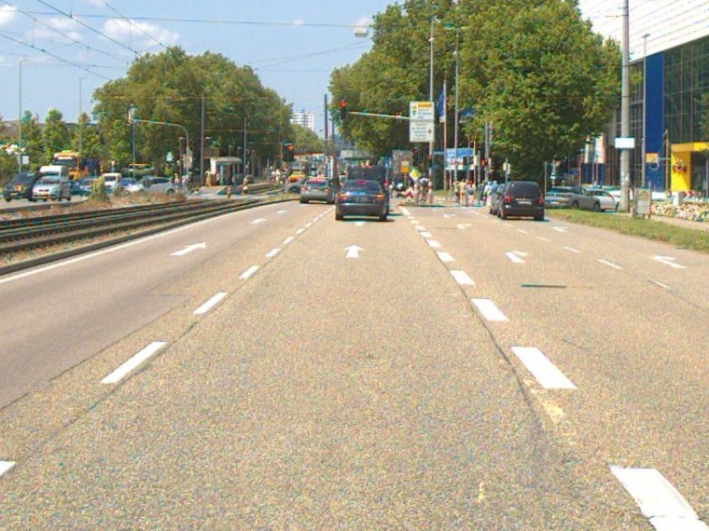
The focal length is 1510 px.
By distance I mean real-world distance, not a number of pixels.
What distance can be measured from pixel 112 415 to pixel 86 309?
771cm

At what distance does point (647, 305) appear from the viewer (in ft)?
63.9

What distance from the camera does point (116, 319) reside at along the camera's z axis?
1595 centimetres

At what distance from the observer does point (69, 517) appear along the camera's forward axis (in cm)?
685

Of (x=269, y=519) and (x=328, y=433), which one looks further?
(x=328, y=433)

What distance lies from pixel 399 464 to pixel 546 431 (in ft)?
4.41

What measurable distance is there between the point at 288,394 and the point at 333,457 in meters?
2.30

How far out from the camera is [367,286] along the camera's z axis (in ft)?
70.3

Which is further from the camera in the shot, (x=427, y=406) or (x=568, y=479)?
(x=427, y=406)

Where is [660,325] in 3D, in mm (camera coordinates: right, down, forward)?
(3383, 640, 16589)

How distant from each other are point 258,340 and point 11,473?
6.57 m

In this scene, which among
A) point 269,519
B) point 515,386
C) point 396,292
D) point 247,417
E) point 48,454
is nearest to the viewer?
point 269,519

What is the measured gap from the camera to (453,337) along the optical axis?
14857mm

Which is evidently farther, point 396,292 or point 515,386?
point 396,292

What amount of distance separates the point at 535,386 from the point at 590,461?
290 cm

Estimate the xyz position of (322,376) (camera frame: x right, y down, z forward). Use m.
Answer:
(-0.24, 0.82, 11.67)

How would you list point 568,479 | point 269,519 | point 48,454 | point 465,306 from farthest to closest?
point 465,306 > point 48,454 > point 568,479 > point 269,519

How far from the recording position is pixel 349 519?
688 cm

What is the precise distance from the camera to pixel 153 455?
8368 mm

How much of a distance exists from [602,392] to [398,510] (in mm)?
4231

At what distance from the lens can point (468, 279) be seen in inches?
913

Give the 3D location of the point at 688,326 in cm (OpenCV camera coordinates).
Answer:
(374, 65, 1673)

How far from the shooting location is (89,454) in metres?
8.42
